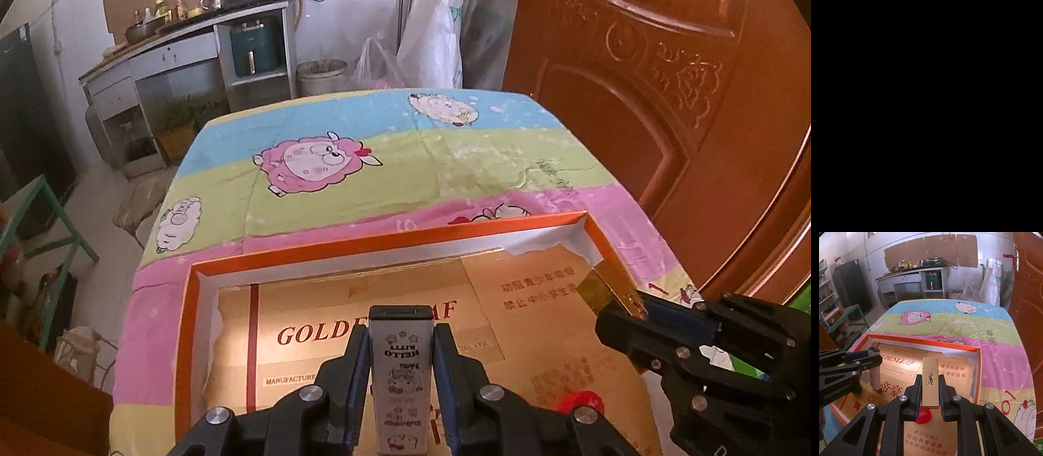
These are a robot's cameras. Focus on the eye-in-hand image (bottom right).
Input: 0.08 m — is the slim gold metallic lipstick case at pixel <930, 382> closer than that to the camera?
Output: no
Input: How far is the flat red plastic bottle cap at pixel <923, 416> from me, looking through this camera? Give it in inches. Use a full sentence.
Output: The z-distance from the camera to the flat red plastic bottle cap at pixel <923, 416> is 4.9 in.
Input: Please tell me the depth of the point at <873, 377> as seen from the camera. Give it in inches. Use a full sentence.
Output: Along the camera's viewing axis, the point at <873, 377> is 6.2 in out.
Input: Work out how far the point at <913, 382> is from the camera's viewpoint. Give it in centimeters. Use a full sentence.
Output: Along the camera's viewing axis, the point at <913, 382> is 18.1 cm out.
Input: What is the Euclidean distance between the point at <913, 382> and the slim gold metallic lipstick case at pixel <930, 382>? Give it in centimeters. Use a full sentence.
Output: distance from the point at <913, 382> to the slim gold metallic lipstick case at pixel <930, 382> is roughly 8.7 cm
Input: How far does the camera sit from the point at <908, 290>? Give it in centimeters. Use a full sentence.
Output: The point at <908, 290> has a depth from the camera of 181.5 cm.
